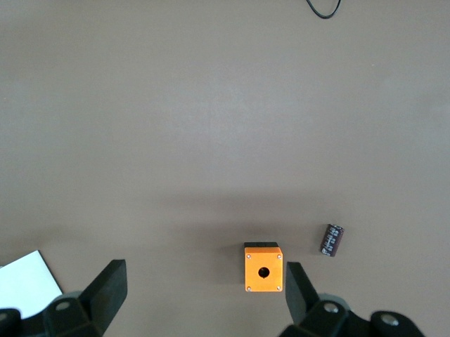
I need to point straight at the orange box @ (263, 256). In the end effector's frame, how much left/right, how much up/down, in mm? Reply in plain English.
The sideways and vertical offset from the gripper's axis to the orange box @ (263, 256) is 86 mm to the right and 155 mm down.
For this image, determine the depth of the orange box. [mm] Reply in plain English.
The range from the camera to the orange box is 537 mm.
